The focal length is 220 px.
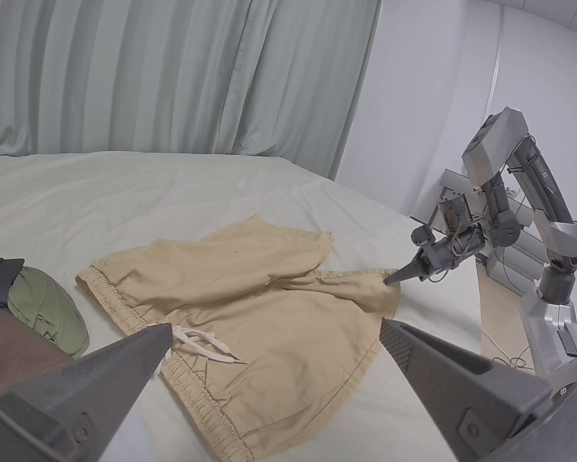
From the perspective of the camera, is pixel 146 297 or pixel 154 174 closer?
pixel 146 297

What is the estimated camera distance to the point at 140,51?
69.2cm

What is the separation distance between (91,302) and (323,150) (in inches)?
81.16

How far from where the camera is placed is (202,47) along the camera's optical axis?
887mm

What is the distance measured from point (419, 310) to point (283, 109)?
149.7 centimetres

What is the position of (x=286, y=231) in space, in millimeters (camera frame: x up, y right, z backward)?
(-2, -4, -594)

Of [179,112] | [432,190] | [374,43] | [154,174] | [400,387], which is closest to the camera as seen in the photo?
[400,387]

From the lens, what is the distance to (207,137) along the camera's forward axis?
4.046 feet

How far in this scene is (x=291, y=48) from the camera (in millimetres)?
1211

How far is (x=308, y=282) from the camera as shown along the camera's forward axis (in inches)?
16.05

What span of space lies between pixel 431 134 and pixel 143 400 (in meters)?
2.553

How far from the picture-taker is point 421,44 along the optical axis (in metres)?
1.503

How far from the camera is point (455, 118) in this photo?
1.921 m

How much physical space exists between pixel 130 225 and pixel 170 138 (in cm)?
85.7

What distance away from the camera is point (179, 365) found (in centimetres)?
21.8

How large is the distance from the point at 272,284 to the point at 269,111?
4.479ft

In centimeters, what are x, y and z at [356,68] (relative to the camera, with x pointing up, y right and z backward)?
(149.5, 65.7, -171.6)

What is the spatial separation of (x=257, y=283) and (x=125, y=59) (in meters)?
1.155

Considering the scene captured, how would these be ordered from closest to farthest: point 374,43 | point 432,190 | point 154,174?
point 154,174 → point 374,43 → point 432,190

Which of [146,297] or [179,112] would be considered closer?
[146,297]

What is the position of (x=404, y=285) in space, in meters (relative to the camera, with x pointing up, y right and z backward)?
(-0.137, 0.286, -0.511)

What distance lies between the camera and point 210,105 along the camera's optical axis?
1136 mm

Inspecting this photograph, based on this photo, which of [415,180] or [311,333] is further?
[415,180]
